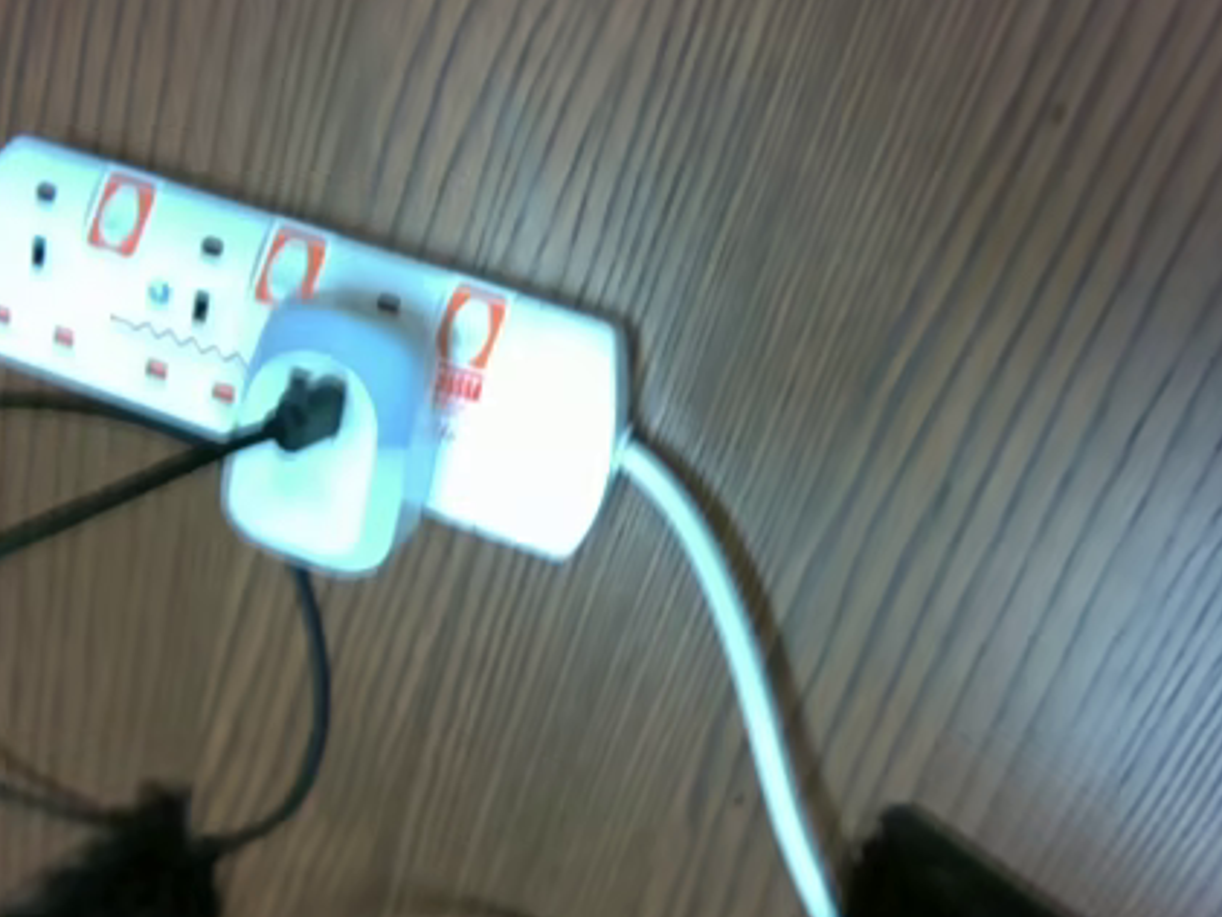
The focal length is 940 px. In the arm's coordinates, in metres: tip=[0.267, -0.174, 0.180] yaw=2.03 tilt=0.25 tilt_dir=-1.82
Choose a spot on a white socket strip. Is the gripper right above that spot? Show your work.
White socket strip: at (129, 274)
Spot straight below the gripper: (685, 456)
Gap right in the picture: about -0.161 m
Gap up in the picture: about 0.052 m
Picture right, in the arm's axes = (cos(yaw), sin(yaw)) = (cos(2.03), sin(2.03)) = (-0.443, 0.896)
Picture up, in the arm's axes = (-sin(yaw), cos(yaw)) = (-0.896, -0.443)
Move = gap right * picture right + gap up * picture up = -0.161 * (-0.443, 0.896) + 0.052 * (-0.896, -0.443) = (0.025, -0.167) m
New position = tip + move = (0.267, -0.174) + (0.025, -0.167) = (0.292, -0.341) m
Length of the move = sqrt(0.025^2 + (-0.167)^2) = 0.169 m
Lined up (within 0.02 m)? 0.169 >= 0.02, so no
